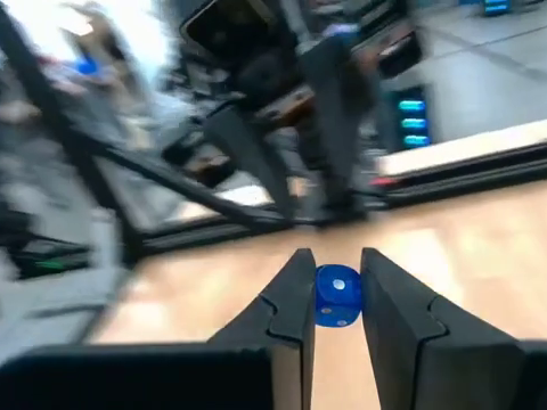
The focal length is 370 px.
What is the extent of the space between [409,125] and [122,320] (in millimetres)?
2146

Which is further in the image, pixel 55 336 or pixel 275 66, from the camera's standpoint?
pixel 55 336

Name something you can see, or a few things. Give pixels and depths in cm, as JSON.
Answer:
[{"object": "small blue die", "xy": [337, 298], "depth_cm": 9.6}]

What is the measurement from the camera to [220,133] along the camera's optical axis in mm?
230

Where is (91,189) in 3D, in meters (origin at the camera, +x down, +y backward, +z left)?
(-0.024, -0.595, 0.278)

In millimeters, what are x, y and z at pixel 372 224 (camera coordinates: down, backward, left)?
(28, -516, -140)

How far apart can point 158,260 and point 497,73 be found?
3644 millimetres

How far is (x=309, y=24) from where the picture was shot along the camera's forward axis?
210 millimetres

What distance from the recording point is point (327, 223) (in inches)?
21.40

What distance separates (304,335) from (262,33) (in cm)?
18.7

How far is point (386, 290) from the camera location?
7.7 centimetres

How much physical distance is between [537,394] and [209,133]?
219 mm

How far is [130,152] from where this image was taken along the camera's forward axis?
0.563 m

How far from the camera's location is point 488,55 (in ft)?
12.028

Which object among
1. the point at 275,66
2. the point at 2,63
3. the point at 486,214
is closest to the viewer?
the point at 275,66

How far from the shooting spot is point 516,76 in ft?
9.820

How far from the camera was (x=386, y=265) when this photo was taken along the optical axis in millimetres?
90

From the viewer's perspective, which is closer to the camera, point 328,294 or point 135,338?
point 328,294
